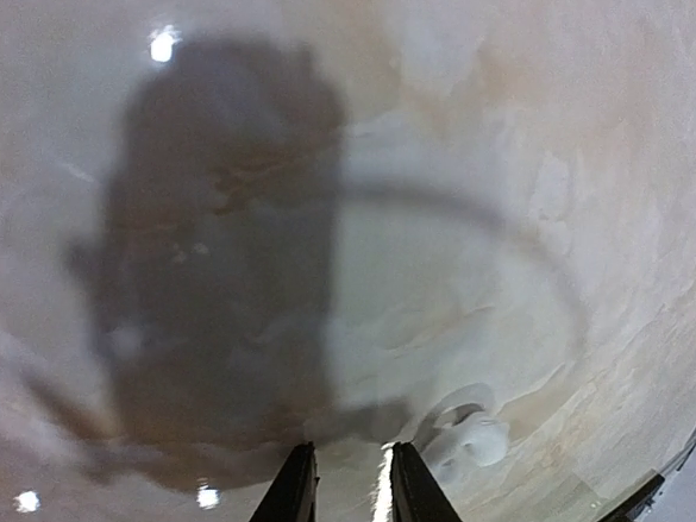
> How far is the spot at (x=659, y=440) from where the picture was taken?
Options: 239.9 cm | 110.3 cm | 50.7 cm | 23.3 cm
23.3 cm
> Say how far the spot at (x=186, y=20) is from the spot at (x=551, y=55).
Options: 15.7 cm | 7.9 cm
7.9 cm
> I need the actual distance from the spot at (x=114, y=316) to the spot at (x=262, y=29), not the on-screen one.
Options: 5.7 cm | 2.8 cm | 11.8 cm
5.7 cm
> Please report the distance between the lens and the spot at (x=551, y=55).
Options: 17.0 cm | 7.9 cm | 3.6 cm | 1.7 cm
7.9 cm
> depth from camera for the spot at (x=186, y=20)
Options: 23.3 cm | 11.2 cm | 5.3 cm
5.3 cm
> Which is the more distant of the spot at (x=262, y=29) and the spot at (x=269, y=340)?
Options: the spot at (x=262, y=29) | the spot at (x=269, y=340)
the spot at (x=269, y=340)
